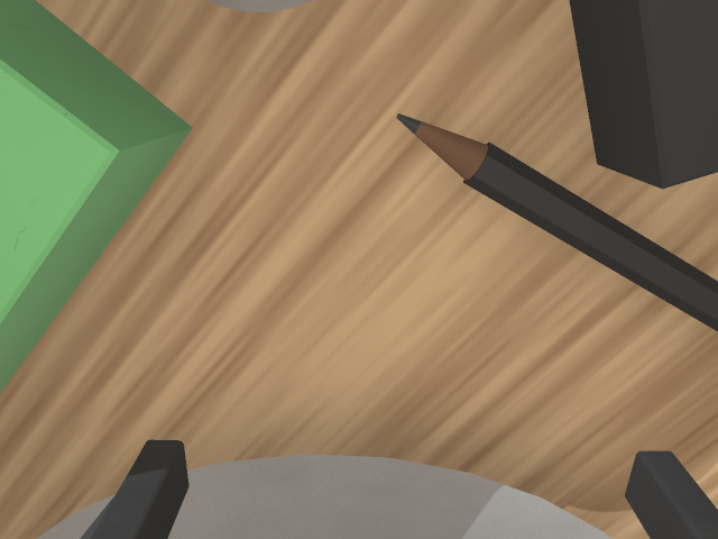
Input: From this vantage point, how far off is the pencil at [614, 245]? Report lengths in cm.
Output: roughly 11.3cm
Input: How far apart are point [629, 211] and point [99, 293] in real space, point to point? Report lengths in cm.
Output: roughly 12.8cm
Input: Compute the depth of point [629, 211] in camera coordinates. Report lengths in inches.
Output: roughly 4.7in
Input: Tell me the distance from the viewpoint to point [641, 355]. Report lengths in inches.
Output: roughly 5.2in
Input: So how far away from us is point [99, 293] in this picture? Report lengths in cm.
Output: roughly 12.8cm
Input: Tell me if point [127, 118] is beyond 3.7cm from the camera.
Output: yep
